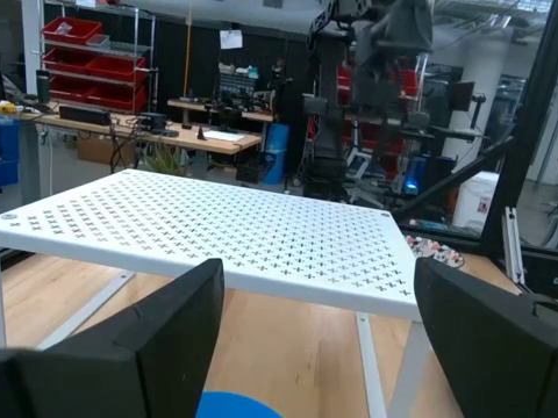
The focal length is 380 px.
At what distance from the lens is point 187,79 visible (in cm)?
352.6

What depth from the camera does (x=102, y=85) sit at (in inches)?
140.95

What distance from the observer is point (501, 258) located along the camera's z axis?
28.44 inches

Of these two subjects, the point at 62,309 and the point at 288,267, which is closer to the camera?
the point at 288,267

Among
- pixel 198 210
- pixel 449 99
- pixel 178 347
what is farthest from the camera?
pixel 449 99

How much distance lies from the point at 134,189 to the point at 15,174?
3.114m

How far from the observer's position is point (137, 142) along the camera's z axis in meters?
1.876

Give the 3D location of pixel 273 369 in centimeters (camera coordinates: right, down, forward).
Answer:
(-0.5, 15.3, 35.5)

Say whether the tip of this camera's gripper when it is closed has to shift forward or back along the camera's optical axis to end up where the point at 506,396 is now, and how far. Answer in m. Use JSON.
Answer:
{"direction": "back", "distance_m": 0.041}

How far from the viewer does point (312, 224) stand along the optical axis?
0.348 metres

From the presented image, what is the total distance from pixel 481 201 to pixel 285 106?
1847mm

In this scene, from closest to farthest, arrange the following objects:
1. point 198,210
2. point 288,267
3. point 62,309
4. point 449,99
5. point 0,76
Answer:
1. point 288,267
2. point 198,210
3. point 62,309
4. point 0,76
5. point 449,99

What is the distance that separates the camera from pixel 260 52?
343.9cm

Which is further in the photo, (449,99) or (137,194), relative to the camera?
(449,99)

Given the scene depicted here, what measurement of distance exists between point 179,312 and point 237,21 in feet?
12.722

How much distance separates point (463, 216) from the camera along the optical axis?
9.444ft

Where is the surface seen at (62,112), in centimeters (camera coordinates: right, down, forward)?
(-112.5, -50.4, 197.6)

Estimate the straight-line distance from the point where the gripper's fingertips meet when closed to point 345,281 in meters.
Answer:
0.146

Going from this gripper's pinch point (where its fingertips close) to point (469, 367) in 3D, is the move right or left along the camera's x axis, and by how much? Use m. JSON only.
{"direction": "right", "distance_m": 0.028}

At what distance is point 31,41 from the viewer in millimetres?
3451

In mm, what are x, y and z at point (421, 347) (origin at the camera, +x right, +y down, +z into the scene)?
(94, 92, 244)

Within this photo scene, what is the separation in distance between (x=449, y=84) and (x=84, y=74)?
3372mm

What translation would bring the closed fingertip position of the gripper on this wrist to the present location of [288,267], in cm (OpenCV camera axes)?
(-0.6, 2.0, 14.8)

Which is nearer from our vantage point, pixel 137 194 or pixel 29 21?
pixel 137 194

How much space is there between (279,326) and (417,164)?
3.291 metres

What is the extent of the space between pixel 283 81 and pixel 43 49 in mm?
2271

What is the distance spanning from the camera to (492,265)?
0.700 meters
